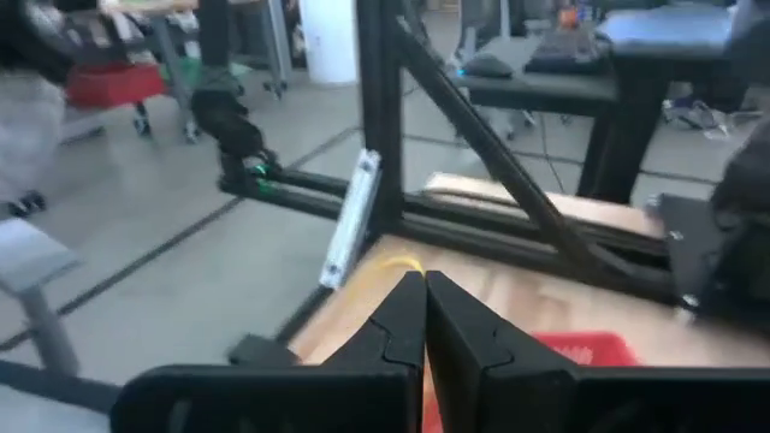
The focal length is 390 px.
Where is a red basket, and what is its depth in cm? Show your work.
Pixel: (108, 85)
Opposite edges: (113, 64), (118, 105)
Size in the image = sqrt((118 - 113)^2 + (105 - 64)^2) = 41 px
Real size: about 29.1 cm
Distance = focal length * real size / size in the image = 390 * 29.1 / 41 = 276.8 cm
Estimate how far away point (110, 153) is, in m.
2.903
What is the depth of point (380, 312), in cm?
7.9
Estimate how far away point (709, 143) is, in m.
2.783
